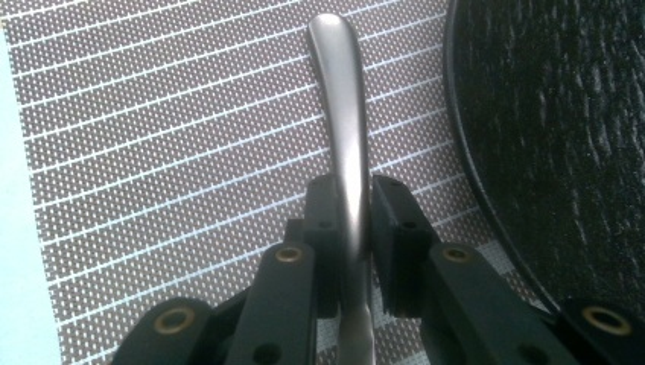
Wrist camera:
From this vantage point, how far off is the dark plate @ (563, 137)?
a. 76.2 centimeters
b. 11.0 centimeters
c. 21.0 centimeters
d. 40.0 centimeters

b

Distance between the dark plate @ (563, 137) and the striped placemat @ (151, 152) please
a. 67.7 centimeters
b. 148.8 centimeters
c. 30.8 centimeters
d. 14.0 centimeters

d

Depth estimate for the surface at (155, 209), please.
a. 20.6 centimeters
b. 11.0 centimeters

b

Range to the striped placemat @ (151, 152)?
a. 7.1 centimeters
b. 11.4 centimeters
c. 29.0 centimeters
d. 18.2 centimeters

b

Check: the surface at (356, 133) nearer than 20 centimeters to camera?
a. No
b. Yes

b

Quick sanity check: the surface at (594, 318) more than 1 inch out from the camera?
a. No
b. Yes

b

